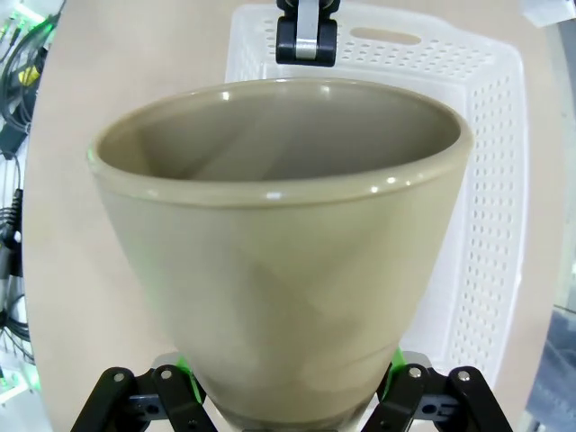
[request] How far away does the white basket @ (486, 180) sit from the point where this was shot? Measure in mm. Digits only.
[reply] 242
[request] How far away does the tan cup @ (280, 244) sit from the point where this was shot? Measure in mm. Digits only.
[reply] 47
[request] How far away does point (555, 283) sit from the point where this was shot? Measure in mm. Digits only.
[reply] 265
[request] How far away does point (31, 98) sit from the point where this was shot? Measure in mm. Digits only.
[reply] 390
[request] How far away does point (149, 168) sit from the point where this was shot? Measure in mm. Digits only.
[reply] 91
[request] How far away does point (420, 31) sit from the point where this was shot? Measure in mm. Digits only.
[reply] 181
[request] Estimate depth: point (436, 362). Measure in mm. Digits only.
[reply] 272
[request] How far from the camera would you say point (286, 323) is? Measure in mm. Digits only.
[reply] 58
